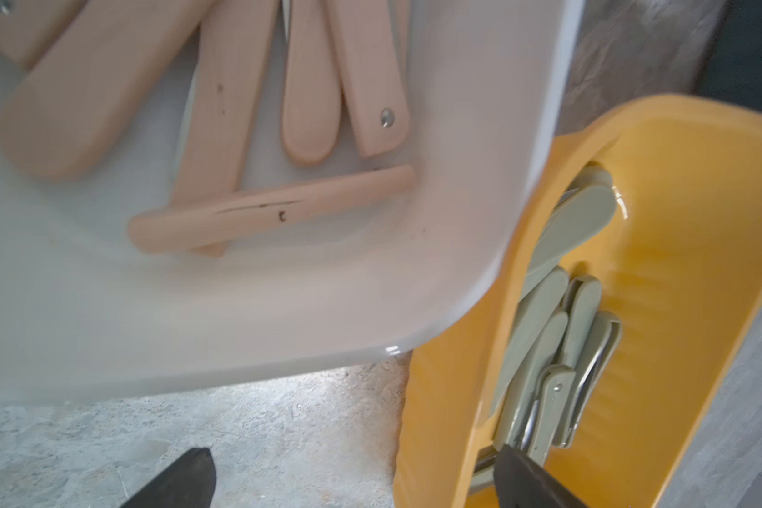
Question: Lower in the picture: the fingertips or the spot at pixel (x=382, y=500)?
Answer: the spot at pixel (x=382, y=500)

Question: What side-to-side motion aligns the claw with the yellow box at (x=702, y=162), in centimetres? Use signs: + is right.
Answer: 16.1

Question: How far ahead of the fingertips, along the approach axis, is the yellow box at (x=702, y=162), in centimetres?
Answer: 8.9

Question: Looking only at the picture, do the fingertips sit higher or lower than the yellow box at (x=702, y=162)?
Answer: lower

